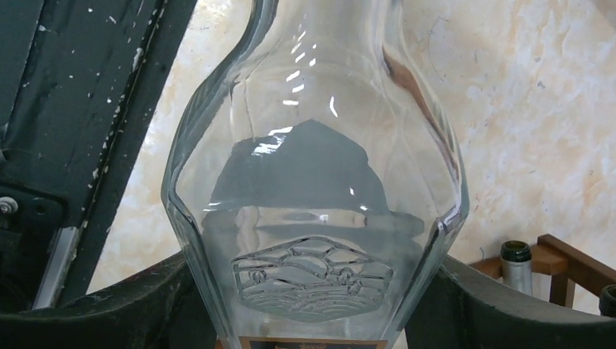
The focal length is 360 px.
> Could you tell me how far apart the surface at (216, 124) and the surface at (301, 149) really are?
Best guess: 1.7 cm.
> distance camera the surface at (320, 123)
Close to 6.5 cm.
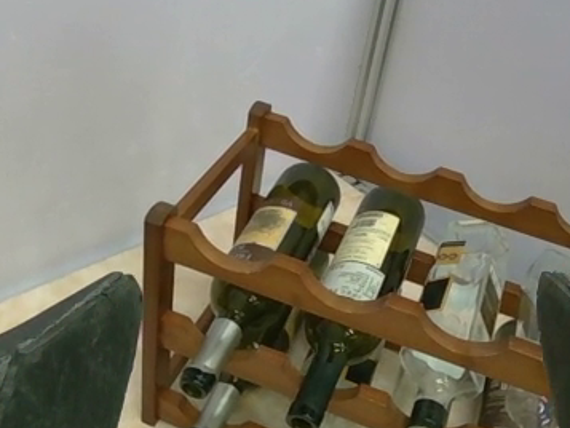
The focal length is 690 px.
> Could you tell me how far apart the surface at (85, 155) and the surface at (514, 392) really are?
Best guess: 54.1 cm.
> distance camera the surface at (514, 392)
Close to 61.8 cm.
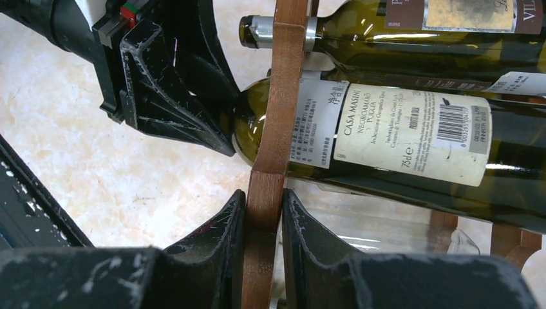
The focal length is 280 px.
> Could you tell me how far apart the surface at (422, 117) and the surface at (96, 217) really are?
Best guess: 42.6 cm.
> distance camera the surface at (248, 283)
Close to 13.5 cm.
